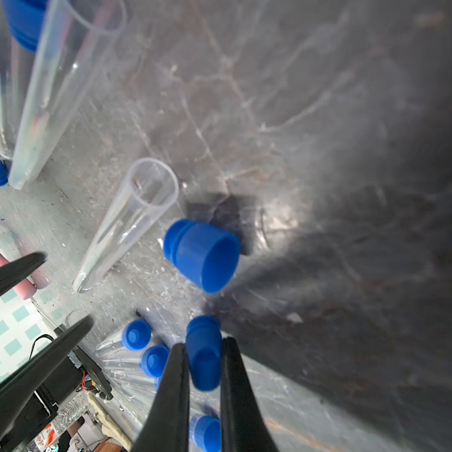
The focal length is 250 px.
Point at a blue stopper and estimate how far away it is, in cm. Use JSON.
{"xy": [203, 342], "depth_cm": 8.6}
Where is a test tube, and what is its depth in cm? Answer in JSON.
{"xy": [148, 192], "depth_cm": 8.8}
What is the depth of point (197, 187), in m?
0.072
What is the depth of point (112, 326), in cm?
21.5
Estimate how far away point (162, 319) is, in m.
0.136
